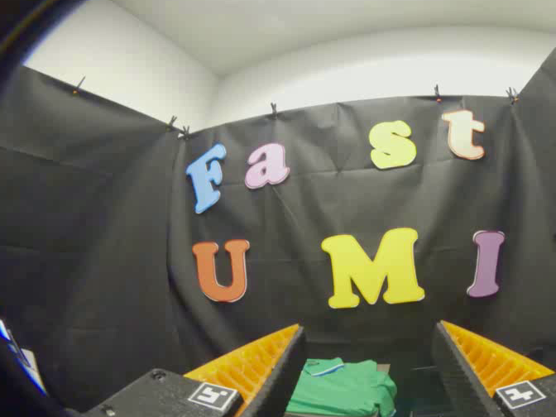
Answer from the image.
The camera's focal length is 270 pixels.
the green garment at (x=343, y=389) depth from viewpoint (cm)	42.0
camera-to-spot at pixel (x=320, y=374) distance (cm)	50.6
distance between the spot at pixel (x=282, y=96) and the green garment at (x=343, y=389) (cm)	217.7
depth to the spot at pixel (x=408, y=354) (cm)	75.1
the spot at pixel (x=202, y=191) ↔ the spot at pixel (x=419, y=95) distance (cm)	118.8
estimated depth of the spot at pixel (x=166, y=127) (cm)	151.2
